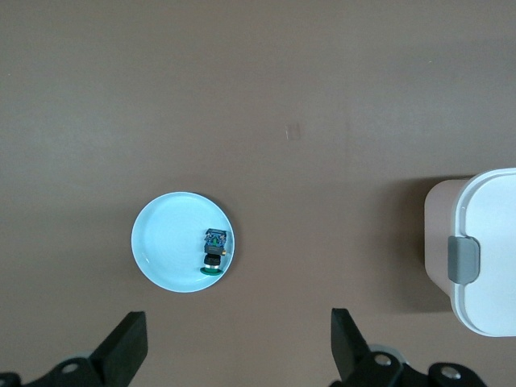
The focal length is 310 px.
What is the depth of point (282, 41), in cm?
53.3
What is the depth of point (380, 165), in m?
0.56
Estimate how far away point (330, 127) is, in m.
0.55
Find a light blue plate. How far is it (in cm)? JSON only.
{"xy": [170, 242], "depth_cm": 57.4}
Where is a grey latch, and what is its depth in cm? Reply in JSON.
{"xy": [463, 259], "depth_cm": 41.5}
